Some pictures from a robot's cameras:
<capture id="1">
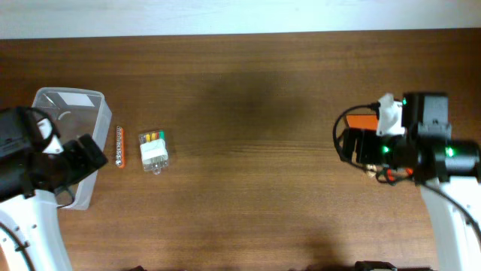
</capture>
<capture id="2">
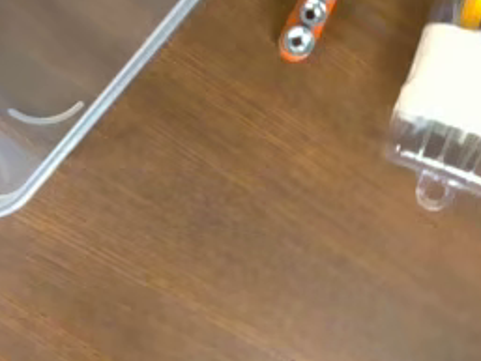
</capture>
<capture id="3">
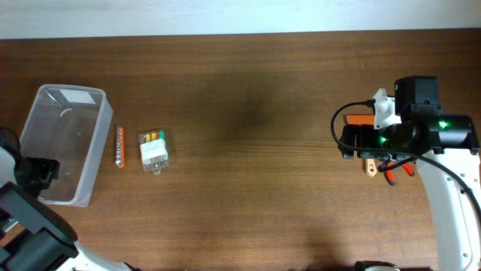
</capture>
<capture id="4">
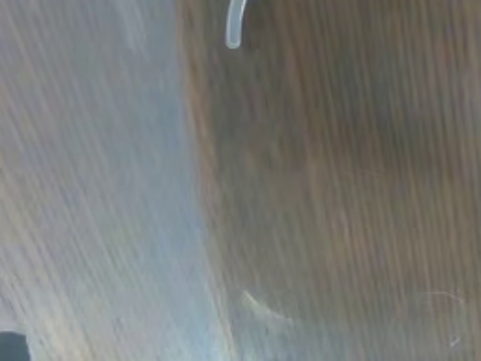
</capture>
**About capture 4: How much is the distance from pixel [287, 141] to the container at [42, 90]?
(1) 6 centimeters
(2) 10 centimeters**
(1)

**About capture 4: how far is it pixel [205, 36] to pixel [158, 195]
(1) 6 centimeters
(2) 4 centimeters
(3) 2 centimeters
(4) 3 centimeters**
(2)

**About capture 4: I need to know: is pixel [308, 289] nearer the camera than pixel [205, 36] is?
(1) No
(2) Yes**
(1)

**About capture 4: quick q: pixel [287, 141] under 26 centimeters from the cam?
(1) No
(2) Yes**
(2)

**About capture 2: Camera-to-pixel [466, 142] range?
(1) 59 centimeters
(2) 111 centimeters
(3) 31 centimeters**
(3)

